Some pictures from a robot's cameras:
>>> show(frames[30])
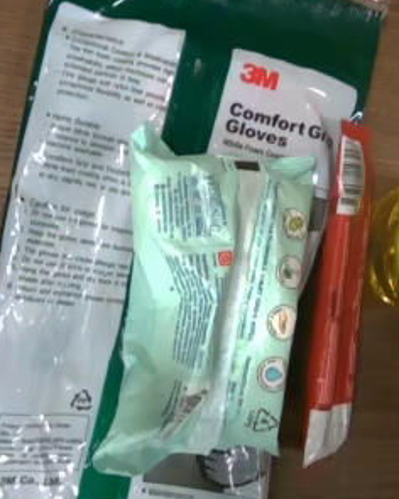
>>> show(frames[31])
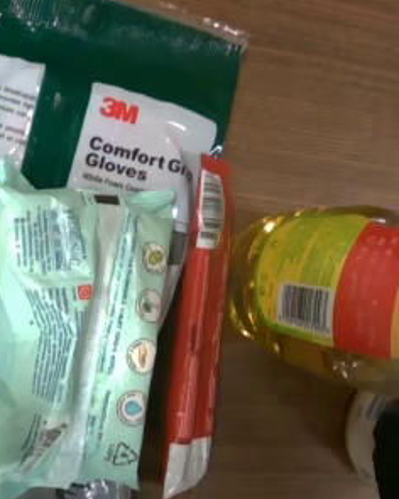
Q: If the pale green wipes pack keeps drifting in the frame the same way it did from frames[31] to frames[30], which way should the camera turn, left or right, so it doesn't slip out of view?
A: right
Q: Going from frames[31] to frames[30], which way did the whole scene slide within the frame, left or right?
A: right
